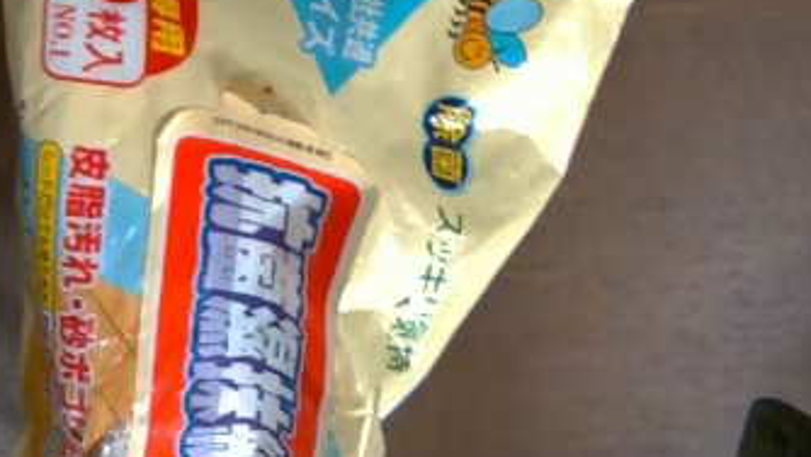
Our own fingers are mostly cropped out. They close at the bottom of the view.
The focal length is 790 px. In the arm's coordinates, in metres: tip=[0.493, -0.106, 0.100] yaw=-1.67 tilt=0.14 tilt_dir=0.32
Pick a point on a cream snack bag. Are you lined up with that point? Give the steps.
Cream snack bag: at (309, 193)
Going straight down, the gripper lands at: (369, 255)
Gap right in the image: about -0.013 m
Gap up in the image: about 0.009 m
Image right, in the arm's axes = (cos(yaw), sin(yaw)) = (cos(-1.67), sin(-1.67)) = (-0.099, -0.995)
Image up, in the arm's axes = (-sin(yaw), cos(yaw)) = (0.995, -0.099)
Move = gap right * image right + gap up * image up = -0.013 * (-0.099, -0.995) + 0.009 * (0.995, -0.099) = (0.010, 0.012) m
Goal = tip + move = (0.493, -0.106) + (0.010, 0.012) = (0.503, -0.094) m
Distance to move = sqrt(0.010^2 + 0.012^2) = 0.016 m
Lined up (within 0.02 m)? 0.016 < 0.02, so yes
